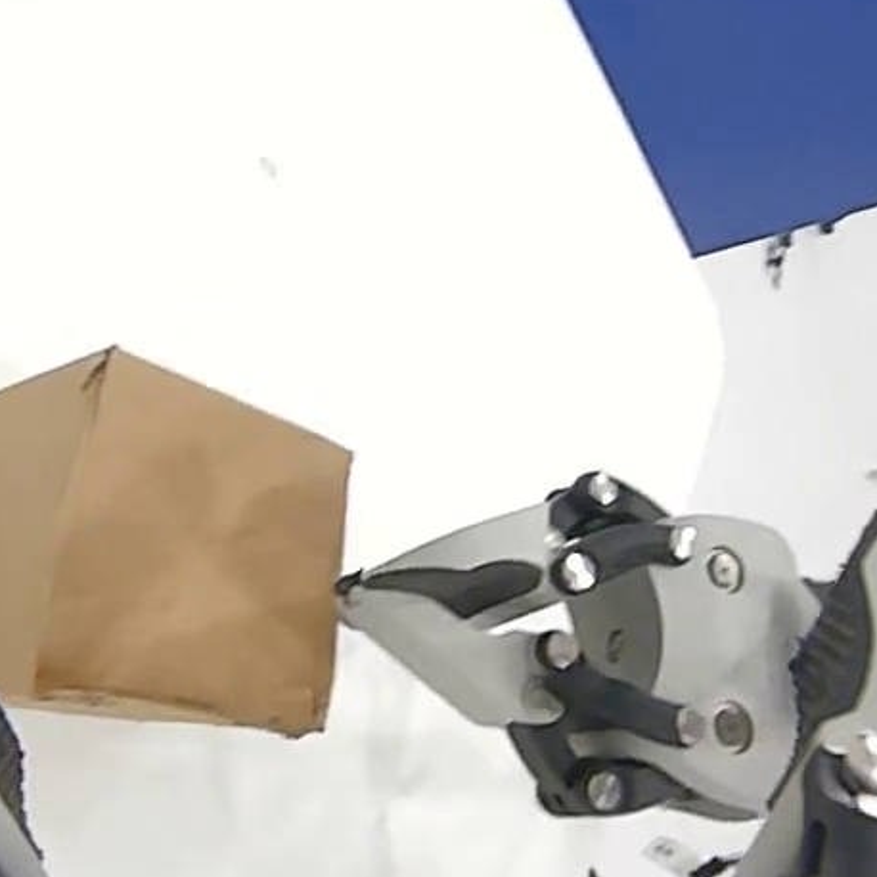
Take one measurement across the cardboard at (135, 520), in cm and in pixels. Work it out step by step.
Actual span ≈ 8.0 cm
Edges: (114, 712), (153, 366)
Span in pixels = sqrt((153 - 114)^2 + (712 - 366)^2) = 348 px
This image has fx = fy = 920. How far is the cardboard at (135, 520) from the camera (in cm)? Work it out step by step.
Distance from the camera = focal length * actual span / span in pixels = 920 * 8.0 / 348 = 21.1 cm
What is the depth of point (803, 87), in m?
1.047
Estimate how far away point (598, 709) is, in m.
0.205
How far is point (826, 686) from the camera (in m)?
0.101
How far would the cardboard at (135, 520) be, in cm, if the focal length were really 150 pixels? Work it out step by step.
Distance from the camera = focal length * actual span / span in pixels = 150 * 8.0 / 348 = 3.4 cm
